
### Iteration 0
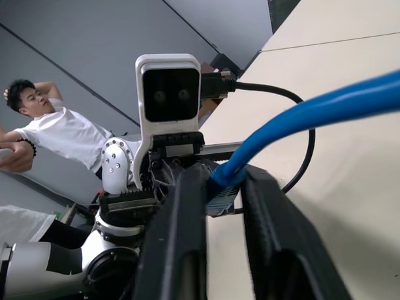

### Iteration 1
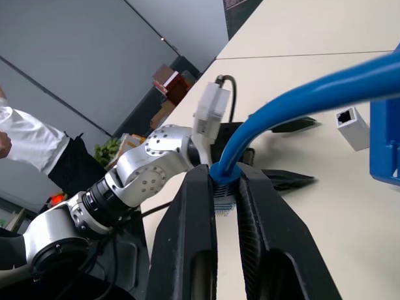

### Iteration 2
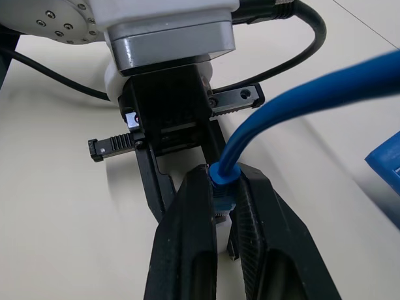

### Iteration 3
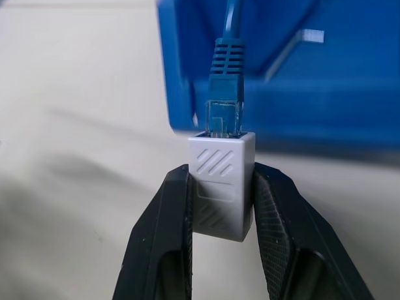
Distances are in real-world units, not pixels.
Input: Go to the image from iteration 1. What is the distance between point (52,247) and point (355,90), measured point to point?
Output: About 324 mm
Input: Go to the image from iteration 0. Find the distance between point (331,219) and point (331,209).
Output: About 10 mm
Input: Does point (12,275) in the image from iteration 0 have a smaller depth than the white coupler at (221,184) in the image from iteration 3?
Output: No
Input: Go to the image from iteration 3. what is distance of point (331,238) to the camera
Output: About 61 mm
